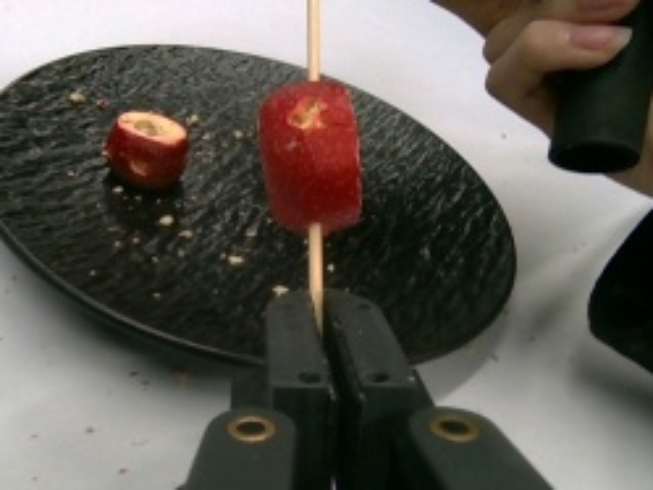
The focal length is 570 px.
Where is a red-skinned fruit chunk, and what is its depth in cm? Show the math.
Location: (310, 155)
Endpoints: (306, 85), (313, 221)
Size in the image = sqrt((313 - 306)^2 + (221 - 85)^2) = 136 px
Physical size ≈ 2.6 cm
Distance = focal length * physical size / size in the image = 570 * 2.6 / 136 = 10.9 cm
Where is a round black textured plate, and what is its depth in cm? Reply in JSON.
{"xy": [434, 239], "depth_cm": 22.9}
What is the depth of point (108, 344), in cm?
17.3
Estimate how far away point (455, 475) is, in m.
0.06
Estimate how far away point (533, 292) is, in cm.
24.4
